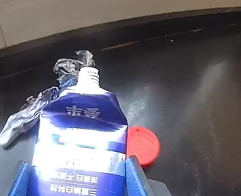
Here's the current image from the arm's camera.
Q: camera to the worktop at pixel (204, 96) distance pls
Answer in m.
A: 0.344 m
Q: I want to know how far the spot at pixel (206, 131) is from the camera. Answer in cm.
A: 30.4 cm
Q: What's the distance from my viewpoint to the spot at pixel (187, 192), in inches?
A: 9.7 in
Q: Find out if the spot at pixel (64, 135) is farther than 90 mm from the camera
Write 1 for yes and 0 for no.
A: 1
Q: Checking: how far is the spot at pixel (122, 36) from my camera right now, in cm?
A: 38.1 cm
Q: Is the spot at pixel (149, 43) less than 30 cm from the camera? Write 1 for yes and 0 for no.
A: 0
